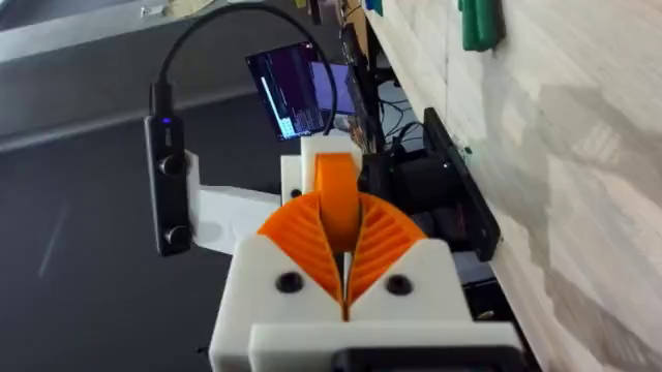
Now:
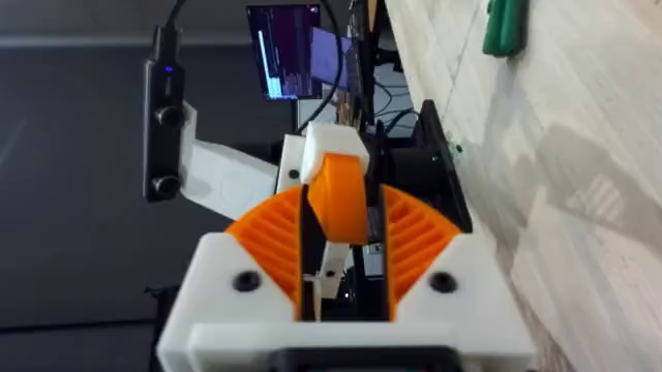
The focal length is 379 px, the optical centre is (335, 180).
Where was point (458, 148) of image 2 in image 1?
[467, 150]
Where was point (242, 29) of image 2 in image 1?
[246, 78]
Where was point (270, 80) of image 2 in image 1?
[281, 121]
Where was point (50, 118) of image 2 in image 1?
[85, 199]
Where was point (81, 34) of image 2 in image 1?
[102, 116]
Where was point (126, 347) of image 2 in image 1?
out of view
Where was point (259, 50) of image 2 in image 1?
[265, 94]
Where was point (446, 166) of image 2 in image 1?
[459, 171]
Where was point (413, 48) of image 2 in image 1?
[403, 60]
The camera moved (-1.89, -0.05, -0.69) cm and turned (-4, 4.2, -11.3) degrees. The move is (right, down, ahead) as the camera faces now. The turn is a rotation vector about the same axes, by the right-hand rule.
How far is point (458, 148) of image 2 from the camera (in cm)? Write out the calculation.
In image 1: (467, 150)
Lens distortion: small
Without the rotation = (467, 150) rotated by (4, -4.2, 11.3) degrees = (443, 148)
Parallax in x = 443 − 458 = -15 px
Pixels from centre = 443 − 335 = 108 px
Depth = (focal length × move right − pixels from centre × move ahead) ÷ parallax = (379 × (-1.89) − 108 × (-0.69)) ÷ (-15) = (-716.31 − (-74.52)) ÷ (-15) = -641.79 ÷ (-15) = 42.8 cm
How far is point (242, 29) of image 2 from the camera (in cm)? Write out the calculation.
In image 1: (246, 78)
Lens distortion: small
Without the rotation = (246, 78) rotated by (4, -4.2, 11.3) degrees = (239, 28)
Parallax in x = 239 − 242 = -3 px, too small to triangulate
Estimated depth ≈ 367.9 cm
